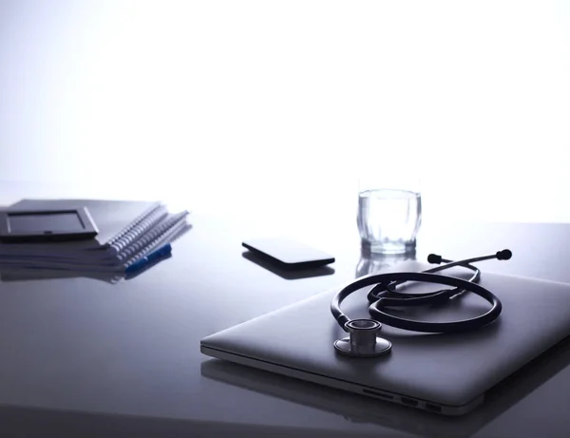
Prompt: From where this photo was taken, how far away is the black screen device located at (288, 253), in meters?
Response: Around 1.390 m.

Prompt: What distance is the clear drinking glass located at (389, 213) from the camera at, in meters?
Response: It's 1.418 m away.

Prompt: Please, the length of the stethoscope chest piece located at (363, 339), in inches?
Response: It comes to about 1.8 in.

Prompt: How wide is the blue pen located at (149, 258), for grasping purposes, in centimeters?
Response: About 1.1 cm.

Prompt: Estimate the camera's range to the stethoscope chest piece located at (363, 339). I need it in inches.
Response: Somewhere near 39.4 in.

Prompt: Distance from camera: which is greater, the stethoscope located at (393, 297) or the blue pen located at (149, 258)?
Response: The blue pen.

